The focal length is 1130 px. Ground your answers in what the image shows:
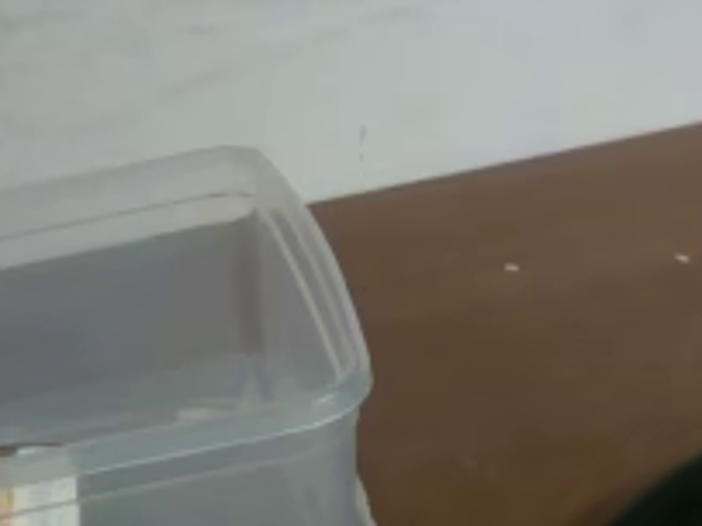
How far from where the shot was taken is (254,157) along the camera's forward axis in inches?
16.43

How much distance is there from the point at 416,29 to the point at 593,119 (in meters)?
0.114

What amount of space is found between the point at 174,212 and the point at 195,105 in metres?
0.193

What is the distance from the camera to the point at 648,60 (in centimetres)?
65.3

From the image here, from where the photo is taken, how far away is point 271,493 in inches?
10.64

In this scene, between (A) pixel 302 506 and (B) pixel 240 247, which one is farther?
(B) pixel 240 247

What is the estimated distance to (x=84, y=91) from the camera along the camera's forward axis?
1.924 ft

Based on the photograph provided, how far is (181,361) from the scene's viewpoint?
1.492ft

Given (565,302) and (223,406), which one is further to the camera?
(565,302)

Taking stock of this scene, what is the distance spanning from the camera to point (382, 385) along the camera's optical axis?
465 mm

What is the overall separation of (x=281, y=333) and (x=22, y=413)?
4.85 inches

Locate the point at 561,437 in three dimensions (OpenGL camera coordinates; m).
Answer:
(0.073, -0.064, -0.423)

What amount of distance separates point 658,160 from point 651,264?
0.117 metres

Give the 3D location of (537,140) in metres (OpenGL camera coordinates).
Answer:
(0.097, 0.065, -0.658)

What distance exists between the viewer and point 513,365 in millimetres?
470

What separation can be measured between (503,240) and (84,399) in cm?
22.7

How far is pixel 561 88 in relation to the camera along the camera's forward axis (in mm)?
649

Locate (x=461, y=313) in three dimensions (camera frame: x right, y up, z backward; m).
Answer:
(0.046, -0.023, -0.512)

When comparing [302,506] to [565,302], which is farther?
[565,302]

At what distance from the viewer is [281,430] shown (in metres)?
0.258

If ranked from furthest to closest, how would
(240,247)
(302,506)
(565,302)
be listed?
(565,302)
(240,247)
(302,506)

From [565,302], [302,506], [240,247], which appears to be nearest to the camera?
[302,506]

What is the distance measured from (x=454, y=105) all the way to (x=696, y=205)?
5.27 inches
